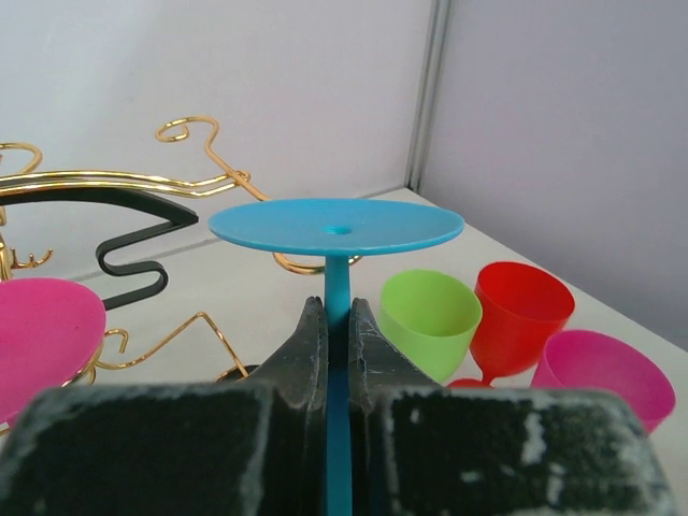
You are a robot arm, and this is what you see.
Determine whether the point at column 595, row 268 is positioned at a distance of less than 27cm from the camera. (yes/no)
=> no
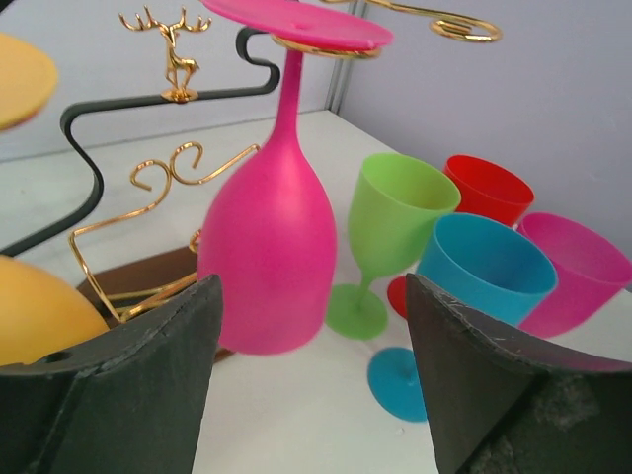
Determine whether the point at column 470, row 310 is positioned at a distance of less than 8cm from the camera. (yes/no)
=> no
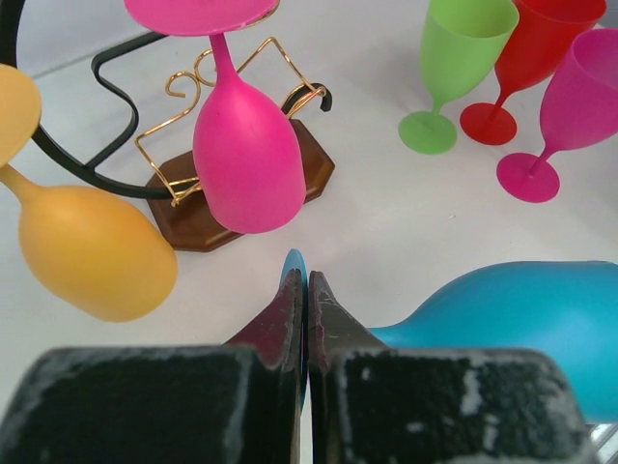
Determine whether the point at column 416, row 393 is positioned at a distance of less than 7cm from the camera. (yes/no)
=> yes
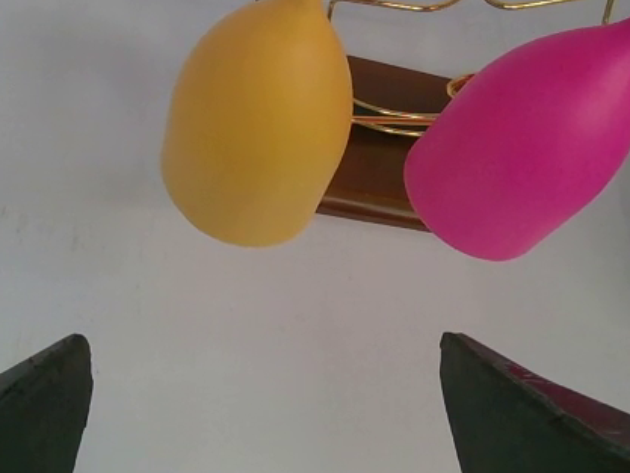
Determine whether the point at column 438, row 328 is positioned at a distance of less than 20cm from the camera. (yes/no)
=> no
